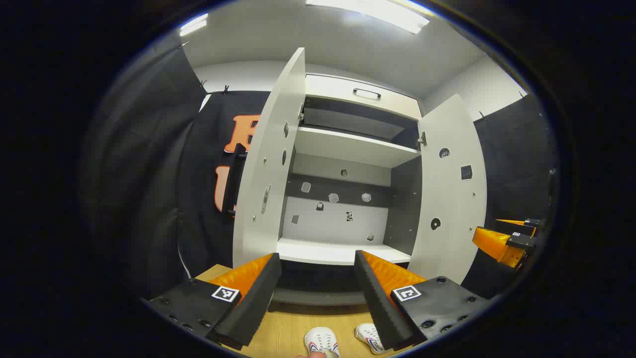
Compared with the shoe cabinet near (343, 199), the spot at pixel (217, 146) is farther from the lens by 12.6 centimeters.
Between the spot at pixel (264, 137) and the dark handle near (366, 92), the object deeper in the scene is the dark handle near (366, 92).
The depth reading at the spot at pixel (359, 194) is 67.3 centimeters.
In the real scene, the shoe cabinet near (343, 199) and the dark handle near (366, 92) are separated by 51.8 centimeters, point to point.
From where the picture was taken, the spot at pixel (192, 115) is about 76.0 centimeters away.
